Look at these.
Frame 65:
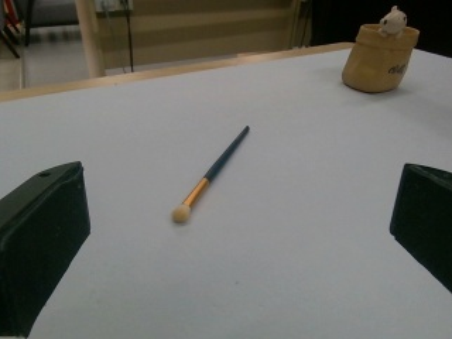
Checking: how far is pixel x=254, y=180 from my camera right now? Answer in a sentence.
Pixel x=254, y=180 sits 26.3 centimeters from the camera.
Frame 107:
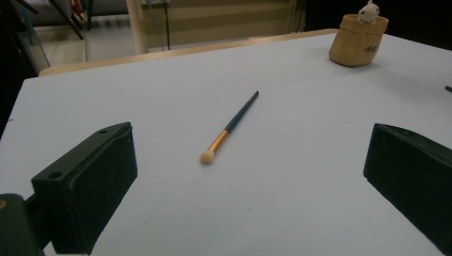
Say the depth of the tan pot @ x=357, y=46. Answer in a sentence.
The distance from the camera to the tan pot @ x=357, y=46 is 39.9 centimeters.
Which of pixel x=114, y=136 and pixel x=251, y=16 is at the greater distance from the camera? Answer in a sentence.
Seen from the camera, of pixel x=114, y=136 and pixel x=251, y=16 the further one is pixel x=251, y=16.
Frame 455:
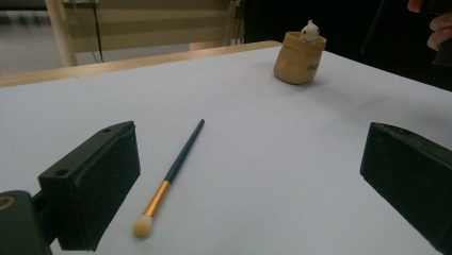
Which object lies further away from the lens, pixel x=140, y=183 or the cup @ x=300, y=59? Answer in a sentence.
Between pixel x=140, y=183 and the cup @ x=300, y=59, the one lying at greater depth is the cup @ x=300, y=59.
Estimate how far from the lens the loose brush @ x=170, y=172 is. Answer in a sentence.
The range from the camera to the loose brush @ x=170, y=172 is 20.3 centimeters.
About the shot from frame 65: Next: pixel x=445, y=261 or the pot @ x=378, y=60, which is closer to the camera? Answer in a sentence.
From the camera's viewpoint, the closer of pixel x=445, y=261 and the pot @ x=378, y=60 is pixel x=445, y=261.
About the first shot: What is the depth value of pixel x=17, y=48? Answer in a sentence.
The estimated depth of pixel x=17, y=48 from the camera is 294.1 centimeters.
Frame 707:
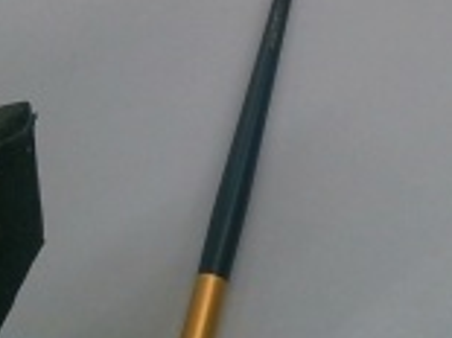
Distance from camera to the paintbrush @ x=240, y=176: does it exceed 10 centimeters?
yes
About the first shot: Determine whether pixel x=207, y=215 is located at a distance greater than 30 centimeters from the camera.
no
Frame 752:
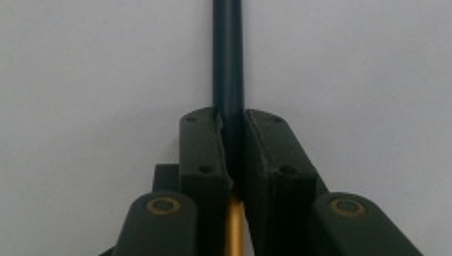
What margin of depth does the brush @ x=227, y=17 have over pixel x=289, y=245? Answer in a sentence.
The brush @ x=227, y=17 is farther from the camera than pixel x=289, y=245 by 2.8 centimeters.
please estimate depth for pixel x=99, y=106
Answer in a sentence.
The depth of pixel x=99, y=106 is 10.8 centimeters.
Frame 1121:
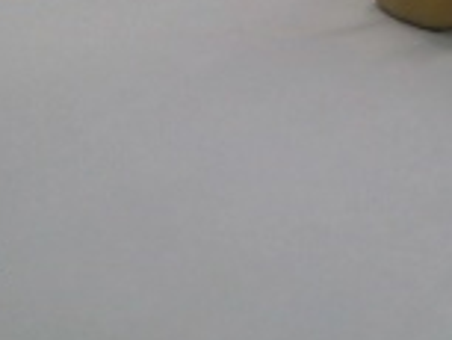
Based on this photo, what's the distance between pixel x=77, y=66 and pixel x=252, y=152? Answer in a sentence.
Pixel x=77, y=66 and pixel x=252, y=152 are 10.9 centimeters apart.
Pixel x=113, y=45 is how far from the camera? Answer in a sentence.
The camera sees pixel x=113, y=45 at a depth of 34.9 centimeters.
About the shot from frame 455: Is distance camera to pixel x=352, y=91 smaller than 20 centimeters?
no
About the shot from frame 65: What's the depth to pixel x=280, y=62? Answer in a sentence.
The camera is separated from pixel x=280, y=62 by 53.8 centimeters.
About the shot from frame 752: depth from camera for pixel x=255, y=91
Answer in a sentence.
Relative to the camera, pixel x=255, y=91 sits at a depth of 11.2 centimeters.
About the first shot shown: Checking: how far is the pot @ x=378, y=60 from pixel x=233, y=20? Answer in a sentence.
In the real scene, the pot @ x=378, y=60 and pixel x=233, y=20 are separated by 151.1 centimeters, point to point.
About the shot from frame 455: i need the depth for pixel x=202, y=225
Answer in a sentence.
Looking through the camera, pixel x=202, y=225 is about 17.4 centimeters away.
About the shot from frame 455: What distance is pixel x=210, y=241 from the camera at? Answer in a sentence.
The camera sees pixel x=210, y=241 at a depth of 16.4 centimeters.
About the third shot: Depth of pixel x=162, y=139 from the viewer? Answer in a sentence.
The distance between the lens and pixel x=162, y=139 is 25.0 centimeters.
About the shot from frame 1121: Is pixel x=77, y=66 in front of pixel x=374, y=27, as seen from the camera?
yes
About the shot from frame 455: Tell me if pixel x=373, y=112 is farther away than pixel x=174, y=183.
yes
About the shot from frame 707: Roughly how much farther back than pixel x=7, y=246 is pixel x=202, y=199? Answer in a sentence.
Measured from the camera, pixel x=202, y=199 sits behind pixel x=7, y=246 by 7.7 centimeters.
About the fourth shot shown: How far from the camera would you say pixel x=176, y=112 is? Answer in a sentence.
From the lens, pixel x=176, y=112 is about 17.8 centimeters away.
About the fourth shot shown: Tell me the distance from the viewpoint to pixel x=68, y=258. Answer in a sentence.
The distance between the lens and pixel x=68, y=258 is 15.4 centimeters.
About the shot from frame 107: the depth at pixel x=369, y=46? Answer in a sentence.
The camera sees pixel x=369, y=46 at a depth of 40.0 centimeters.
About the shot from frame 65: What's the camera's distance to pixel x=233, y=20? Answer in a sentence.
Pixel x=233, y=20 lies at roughly 174.2 centimeters from the camera.
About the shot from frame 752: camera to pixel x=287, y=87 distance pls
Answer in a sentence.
Seen from the camera, pixel x=287, y=87 lies at a depth of 11.3 centimeters.
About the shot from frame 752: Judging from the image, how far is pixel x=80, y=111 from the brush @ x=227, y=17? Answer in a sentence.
The distance separating pixel x=80, y=111 and the brush @ x=227, y=17 is roughly 4.6 centimeters.
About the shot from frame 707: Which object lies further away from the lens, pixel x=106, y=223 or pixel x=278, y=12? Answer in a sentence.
When pixel x=106, y=223 and pixel x=278, y=12 are compared by camera distance, the farther is pixel x=278, y=12.
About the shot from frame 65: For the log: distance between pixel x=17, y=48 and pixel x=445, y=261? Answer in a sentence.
A straight line from pixel x=17, y=48 to pixel x=445, y=261 would be 378.9 centimeters long.
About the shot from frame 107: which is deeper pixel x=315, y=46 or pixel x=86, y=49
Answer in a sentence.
As for pixel x=315, y=46 and pixel x=86, y=49, the farther away is pixel x=86, y=49.
